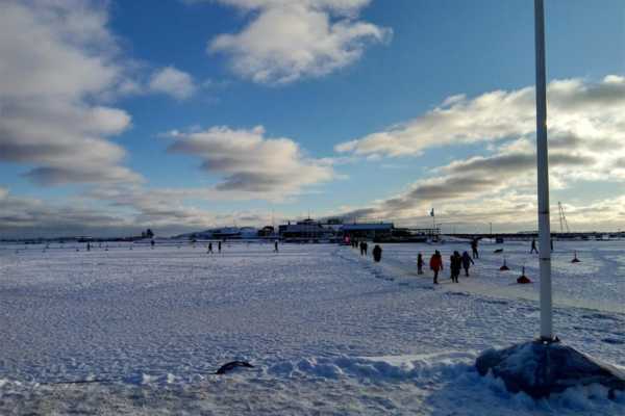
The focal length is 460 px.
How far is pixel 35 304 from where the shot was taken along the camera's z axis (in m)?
15.7

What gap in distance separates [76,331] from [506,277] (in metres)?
19.7

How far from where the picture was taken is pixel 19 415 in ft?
17.5

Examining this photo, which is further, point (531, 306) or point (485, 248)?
point (485, 248)

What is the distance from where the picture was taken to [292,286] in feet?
64.8

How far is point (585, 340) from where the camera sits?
913cm

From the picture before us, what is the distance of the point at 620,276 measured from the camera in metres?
23.2

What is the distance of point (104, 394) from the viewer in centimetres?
594

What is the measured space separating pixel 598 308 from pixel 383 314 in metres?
6.25

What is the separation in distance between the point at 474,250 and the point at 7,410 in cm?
3854

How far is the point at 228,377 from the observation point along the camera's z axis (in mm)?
6605

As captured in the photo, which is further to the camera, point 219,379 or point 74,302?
point 74,302

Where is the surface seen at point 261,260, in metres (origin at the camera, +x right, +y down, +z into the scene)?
(-4.43, 4.61, 40.09)

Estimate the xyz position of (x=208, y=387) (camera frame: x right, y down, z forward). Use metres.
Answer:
(-1.40, 2.42, 6.16)

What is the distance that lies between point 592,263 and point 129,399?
35.5 m

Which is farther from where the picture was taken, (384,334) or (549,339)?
(384,334)

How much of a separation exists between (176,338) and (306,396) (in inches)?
198

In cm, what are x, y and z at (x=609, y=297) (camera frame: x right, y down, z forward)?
(996, 302, 1532)

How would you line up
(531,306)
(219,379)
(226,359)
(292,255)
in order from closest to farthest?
(219,379) → (226,359) → (531,306) → (292,255)

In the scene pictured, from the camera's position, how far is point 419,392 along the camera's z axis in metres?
5.82

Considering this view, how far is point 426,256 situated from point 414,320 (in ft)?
116

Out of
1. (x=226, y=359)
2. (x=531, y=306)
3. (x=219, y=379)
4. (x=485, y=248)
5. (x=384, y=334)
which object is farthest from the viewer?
(x=485, y=248)

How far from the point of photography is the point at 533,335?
31.7 feet
